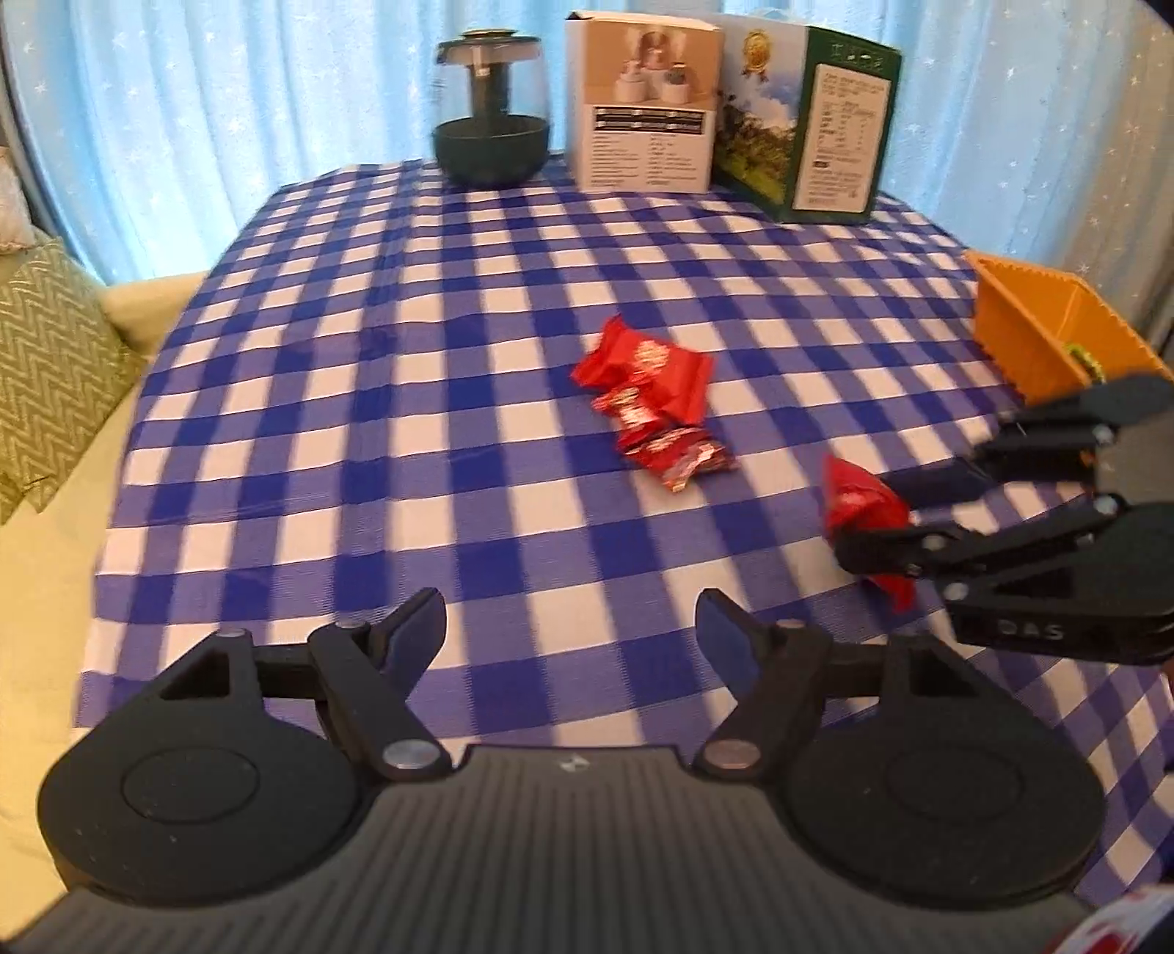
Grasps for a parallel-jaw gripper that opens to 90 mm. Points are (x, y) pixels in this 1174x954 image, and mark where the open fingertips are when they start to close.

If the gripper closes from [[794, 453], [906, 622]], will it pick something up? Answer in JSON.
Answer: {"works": true}

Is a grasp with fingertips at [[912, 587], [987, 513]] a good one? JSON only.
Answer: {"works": false, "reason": "finger_hits_object"}

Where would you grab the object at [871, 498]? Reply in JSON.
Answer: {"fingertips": [[815, 576], [913, 497]]}

